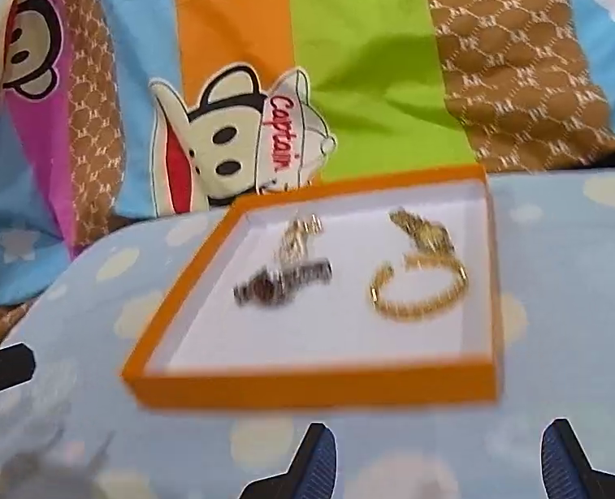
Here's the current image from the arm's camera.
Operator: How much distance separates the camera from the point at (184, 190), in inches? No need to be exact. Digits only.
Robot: 22
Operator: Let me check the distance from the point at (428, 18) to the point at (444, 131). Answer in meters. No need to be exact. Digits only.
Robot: 0.12
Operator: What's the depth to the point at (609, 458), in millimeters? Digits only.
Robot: 163
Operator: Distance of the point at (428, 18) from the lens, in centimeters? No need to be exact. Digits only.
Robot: 46
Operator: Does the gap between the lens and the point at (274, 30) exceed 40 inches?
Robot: no
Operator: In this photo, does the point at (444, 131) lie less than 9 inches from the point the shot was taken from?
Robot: no
